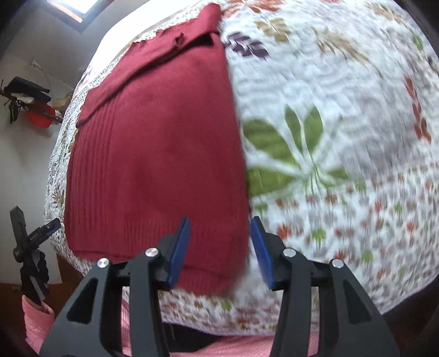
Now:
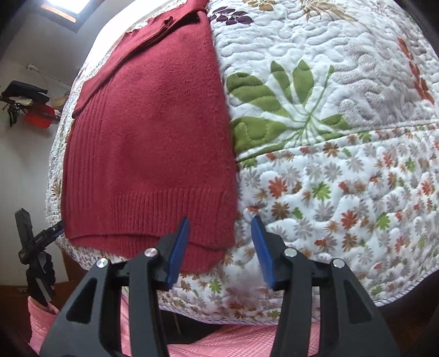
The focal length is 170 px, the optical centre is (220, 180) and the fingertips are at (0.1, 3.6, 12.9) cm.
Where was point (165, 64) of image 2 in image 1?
[178, 91]
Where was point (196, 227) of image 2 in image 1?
[211, 259]
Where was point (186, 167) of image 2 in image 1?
[200, 203]
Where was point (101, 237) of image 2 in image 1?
[111, 257]
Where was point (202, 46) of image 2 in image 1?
[217, 78]
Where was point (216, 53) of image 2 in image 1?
[232, 90]
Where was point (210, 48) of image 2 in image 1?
[226, 82]
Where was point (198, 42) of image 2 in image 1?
[213, 73]
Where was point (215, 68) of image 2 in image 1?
[231, 108]
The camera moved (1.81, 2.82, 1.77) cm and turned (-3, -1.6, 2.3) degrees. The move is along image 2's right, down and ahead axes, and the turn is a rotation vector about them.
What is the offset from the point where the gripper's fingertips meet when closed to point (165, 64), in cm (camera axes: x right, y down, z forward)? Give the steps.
Match in image 1: (178, 91)
Lens distortion: too large to triangulate
Depth by eye ≈ 19.0 cm
Right of the camera ≈ -7.8 cm
Down from the camera ≈ -16.5 cm
From the fingertips = (right, down, depth) - fingertips = (-7.8, -16.5, 19.0) - (0.1, 3.6, 12.9) = (-7.9, -20.1, 6.1) cm
Between the fingers? no
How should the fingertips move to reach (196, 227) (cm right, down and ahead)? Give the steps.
Match in image 1: (211, 259)
Lens distortion: small
With the camera's turn undone = (211, 259) rotated by (3, 1.6, -2.3) degrees = (219, 249)
Disparity in x = 219 - 196 = 23 px
Pixels from centre = 219 - 220 = -1 px
Depth = (focal length × move right - pixels from centre × move ahead) / disparity = (170 × 1.81 - (-1) × 1.77) / 23 = (307.7 - (-1.77)) / 23 = 309.47 / 23 = 13.5 cm
Right of the camera ≈ -2.0 cm
Down from the camera ≈ 3.9 cm
From the fingertips = (right, down, depth) - fingertips = (-2.0, 3.9, 13.5) - (0.1, 3.6, 12.9) = (-2.1, 0.3, 0.6) cm
Between the fingers? maybe
